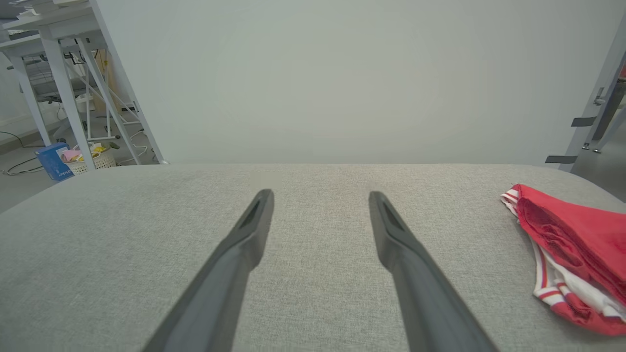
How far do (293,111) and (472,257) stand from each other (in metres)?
0.52

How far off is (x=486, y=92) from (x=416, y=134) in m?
0.17

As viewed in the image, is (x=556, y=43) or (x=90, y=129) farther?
(x=90, y=129)

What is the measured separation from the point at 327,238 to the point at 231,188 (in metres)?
0.20

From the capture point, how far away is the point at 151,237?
1.006ft

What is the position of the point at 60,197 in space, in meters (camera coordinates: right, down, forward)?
(-0.485, 0.043, 0.443)

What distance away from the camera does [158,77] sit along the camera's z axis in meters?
0.69

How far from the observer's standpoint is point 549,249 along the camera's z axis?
0.21 m

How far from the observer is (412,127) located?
58.8 centimetres

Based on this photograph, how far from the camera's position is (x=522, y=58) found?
1.540 ft

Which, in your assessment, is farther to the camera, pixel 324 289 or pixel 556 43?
pixel 556 43

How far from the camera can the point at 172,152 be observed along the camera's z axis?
2.713 feet

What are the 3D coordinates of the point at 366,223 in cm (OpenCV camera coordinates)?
(6.6, 5.9, 29.3)

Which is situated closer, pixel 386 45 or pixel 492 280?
pixel 492 280

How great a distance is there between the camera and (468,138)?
57.3 centimetres

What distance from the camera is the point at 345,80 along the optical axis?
56.9cm

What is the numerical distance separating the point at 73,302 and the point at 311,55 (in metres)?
0.58

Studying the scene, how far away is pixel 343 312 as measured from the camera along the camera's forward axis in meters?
0.20

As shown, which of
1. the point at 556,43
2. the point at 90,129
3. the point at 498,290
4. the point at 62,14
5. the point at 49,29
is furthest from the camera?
the point at 90,129

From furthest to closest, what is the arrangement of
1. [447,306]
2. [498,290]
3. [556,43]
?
[556,43]
[498,290]
[447,306]

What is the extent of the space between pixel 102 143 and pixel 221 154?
1140mm

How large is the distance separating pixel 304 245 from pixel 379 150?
0.44 meters

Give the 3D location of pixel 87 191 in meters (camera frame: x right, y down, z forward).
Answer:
(-0.430, 0.032, 0.447)
